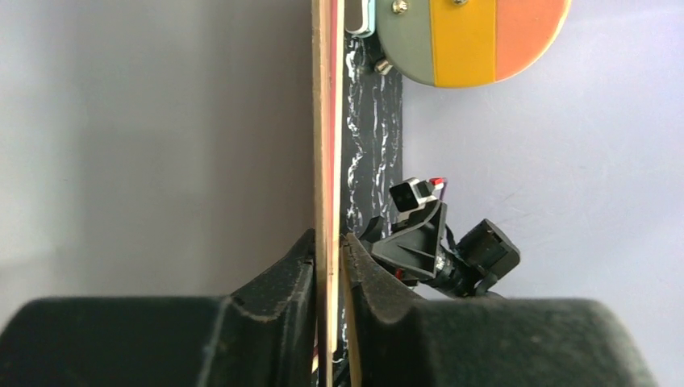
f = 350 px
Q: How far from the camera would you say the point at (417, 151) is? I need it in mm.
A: 741 mm.
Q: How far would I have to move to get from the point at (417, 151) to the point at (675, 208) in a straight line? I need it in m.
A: 0.435 m.
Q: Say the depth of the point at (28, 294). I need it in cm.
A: 16.6 cm.
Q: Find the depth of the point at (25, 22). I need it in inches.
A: 6.3 in.
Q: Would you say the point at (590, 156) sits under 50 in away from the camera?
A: Yes.
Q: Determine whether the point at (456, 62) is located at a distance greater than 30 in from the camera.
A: No.
